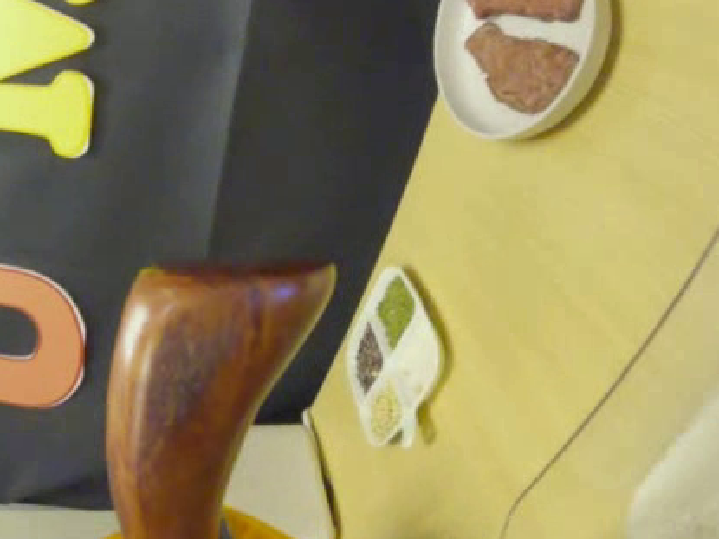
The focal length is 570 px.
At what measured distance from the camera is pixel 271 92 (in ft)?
2.077

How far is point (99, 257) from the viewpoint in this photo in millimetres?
686

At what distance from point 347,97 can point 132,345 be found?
0.637 metres

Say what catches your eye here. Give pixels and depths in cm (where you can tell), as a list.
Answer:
- wooden spoon (203, 402): 7.6 cm
- table (628, 177): 33.8 cm
- clear tray (628, 402)

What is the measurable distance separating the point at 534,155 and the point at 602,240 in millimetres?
112

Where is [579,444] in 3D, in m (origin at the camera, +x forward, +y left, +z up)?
(0.347, -0.160, -0.128)

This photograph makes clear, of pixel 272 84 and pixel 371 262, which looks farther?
pixel 371 262

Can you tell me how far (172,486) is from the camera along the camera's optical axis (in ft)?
0.256

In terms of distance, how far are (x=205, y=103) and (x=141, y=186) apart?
147mm

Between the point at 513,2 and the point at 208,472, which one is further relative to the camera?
the point at 513,2

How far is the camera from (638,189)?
329 mm

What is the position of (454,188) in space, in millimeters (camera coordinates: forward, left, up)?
(559, -100, 92)

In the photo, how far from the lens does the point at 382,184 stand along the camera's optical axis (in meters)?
0.727

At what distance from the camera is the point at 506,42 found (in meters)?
0.441

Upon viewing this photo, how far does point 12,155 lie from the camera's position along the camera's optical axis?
592mm

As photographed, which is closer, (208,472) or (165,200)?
(208,472)

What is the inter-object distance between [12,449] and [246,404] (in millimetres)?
966

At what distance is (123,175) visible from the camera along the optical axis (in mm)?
645
